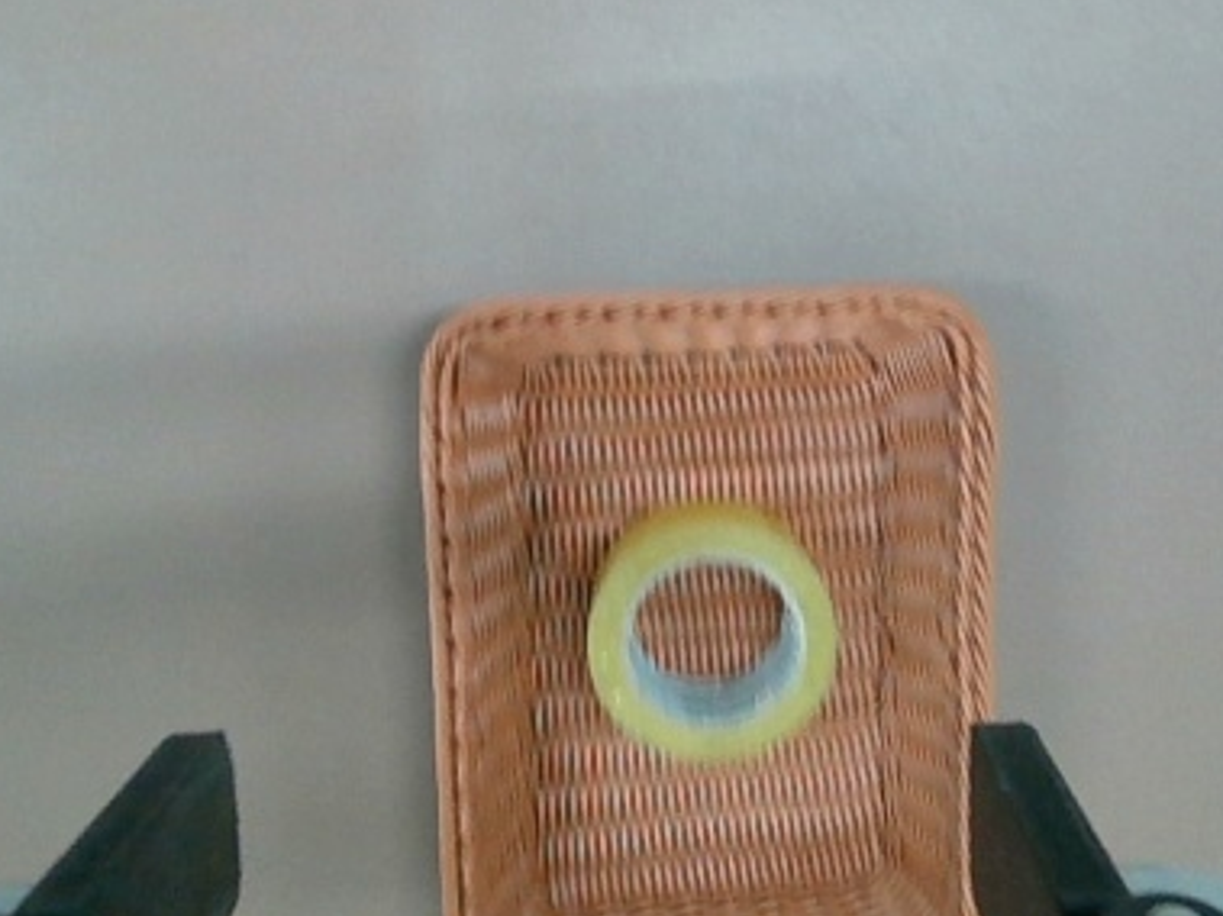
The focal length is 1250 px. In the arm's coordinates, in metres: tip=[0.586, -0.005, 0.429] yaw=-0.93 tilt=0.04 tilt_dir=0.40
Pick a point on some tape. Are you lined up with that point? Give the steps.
Tape: at (688, 717)
Where the gripper would land: (645, 357)
Error right in the image: about 0.017 m
Error up in the image: about -0.164 m
Image right, in the arm's axes = (cos(yaw), sin(yaw)) = (cos(-0.93), sin(-0.93)) = (0.598, -0.802)
Image up, in the arm's axes = (-sin(yaw), cos(yaw)) = (0.802, 0.598)
Move = error right * image right + error up * image up = 0.017 * (0.598, -0.802) + (-0.164) * (0.802, 0.598) = (-0.121, -0.112) m
Target = tip + move = (0.586, -0.005) + (-0.121, -0.112) = (0.465, -0.117) m
Distance to move = sqrt((-0.121)^2 + (-0.112)^2) = 0.165 m
Lined up (within 0.02 m)? 0.165 >= 0.02, so no
